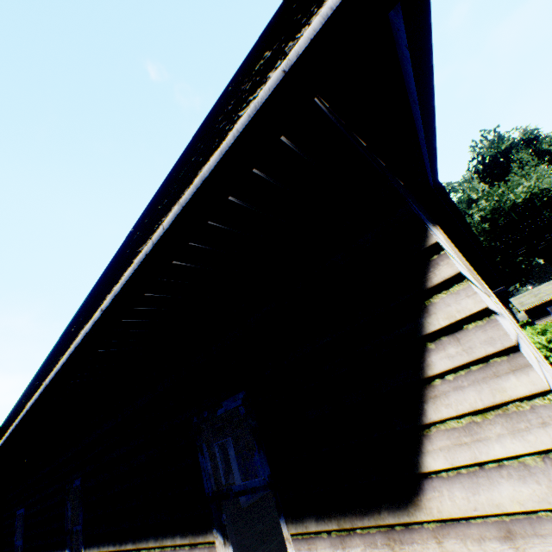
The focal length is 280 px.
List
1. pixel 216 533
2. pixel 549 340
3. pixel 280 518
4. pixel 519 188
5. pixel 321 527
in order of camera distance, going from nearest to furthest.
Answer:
pixel 321 527
pixel 280 518
pixel 216 533
pixel 549 340
pixel 519 188

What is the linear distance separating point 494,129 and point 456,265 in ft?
257

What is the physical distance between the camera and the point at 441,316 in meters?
1.72

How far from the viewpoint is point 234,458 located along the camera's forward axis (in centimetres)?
1048

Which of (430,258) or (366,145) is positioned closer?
(430,258)

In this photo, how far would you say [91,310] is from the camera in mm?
2211

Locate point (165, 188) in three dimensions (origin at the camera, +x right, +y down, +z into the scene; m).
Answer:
(-0.60, -0.48, 1.50)

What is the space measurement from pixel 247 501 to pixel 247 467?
104cm

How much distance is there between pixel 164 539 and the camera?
3305 millimetres

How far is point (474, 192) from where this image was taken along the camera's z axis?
2290 inches

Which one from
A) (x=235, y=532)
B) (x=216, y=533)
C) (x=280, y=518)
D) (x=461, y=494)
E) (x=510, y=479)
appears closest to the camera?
(x=510, y=479)

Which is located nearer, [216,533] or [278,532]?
[216,533]

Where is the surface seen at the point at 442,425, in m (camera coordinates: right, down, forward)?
(0.99, 0.89, 1.64)

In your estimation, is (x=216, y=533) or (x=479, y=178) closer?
(x=216, y=533)

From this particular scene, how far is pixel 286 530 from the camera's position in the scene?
222 centimetres

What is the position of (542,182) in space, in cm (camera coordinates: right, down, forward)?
(4627, -1622, 4784)

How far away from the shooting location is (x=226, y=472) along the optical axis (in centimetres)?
1670

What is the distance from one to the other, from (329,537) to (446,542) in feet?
2.72

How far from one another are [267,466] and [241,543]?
6.45 m

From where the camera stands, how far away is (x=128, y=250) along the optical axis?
179 cm

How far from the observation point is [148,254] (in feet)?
5.77

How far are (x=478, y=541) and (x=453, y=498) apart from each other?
0.19 m

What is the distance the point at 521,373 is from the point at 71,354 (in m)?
3.38
